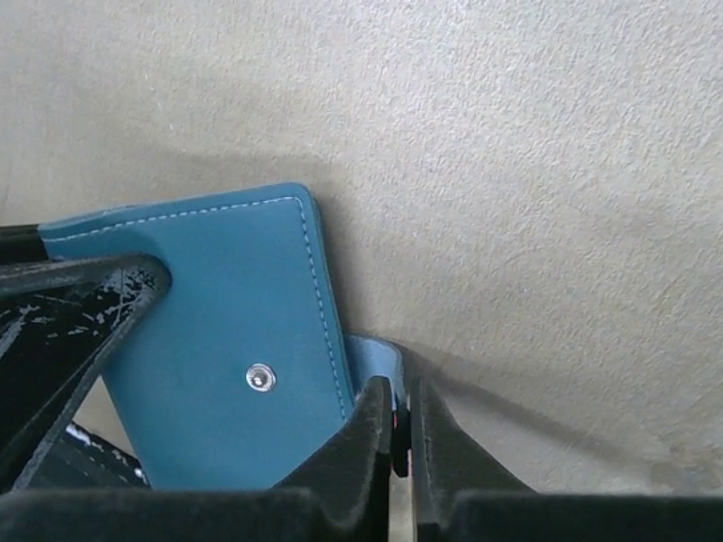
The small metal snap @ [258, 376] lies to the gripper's left.
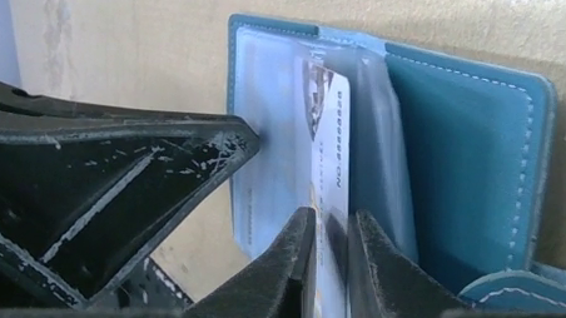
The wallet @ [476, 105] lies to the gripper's right.
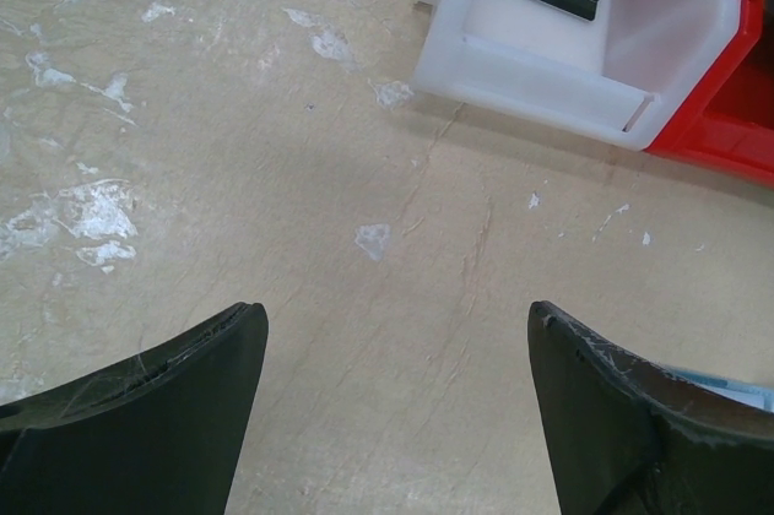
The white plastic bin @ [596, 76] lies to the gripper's right.
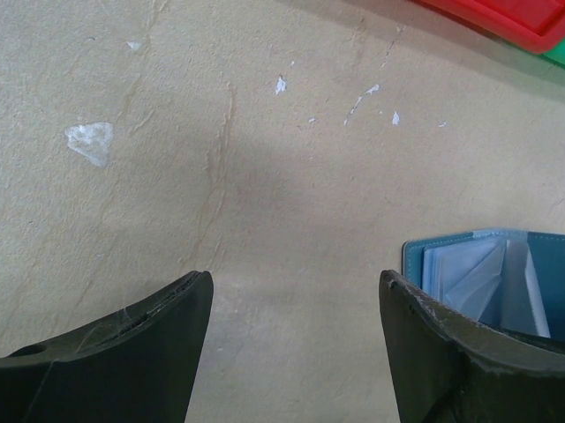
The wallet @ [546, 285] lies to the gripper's right.
